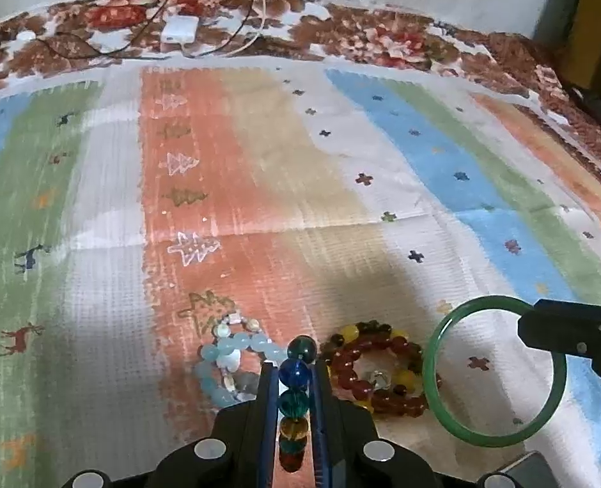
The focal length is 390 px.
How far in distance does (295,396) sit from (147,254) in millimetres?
228

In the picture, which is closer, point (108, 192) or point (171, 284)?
point (171, 284)

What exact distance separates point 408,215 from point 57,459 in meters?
0.37

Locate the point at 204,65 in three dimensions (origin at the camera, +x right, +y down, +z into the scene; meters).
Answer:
(-0.157, -0.303, 0.600)

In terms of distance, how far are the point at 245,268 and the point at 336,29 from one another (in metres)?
0.73

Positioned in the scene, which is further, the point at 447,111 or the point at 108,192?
the point at 447,111

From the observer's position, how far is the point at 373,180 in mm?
431

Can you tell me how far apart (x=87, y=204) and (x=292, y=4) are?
2.434 feet

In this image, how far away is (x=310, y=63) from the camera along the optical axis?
26.96 inches

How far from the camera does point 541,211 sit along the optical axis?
468 millimetres

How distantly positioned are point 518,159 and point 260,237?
490 millimetres

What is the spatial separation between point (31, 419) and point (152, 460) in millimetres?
84

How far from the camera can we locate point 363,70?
71.6 centimetres

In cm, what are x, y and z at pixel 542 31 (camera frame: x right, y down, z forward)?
(87.4, -79.8, 107.9)

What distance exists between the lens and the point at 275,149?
1.464ft

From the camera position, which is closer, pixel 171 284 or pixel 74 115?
pixel 171 284

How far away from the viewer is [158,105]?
1.579 feet

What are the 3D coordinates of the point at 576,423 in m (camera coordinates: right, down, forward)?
(0.227, 0.139, 0.237)

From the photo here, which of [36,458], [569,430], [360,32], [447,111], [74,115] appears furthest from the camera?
[360,32]

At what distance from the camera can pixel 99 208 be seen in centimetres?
32.6

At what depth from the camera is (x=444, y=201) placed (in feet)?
1.39

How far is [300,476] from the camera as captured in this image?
0.647ft

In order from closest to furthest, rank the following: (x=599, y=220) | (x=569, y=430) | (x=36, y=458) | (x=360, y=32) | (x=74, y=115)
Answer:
(x=36, y=458), (x=569, y=430), (x=74, y=115), (x=599, y=220), (x=360, y=32)
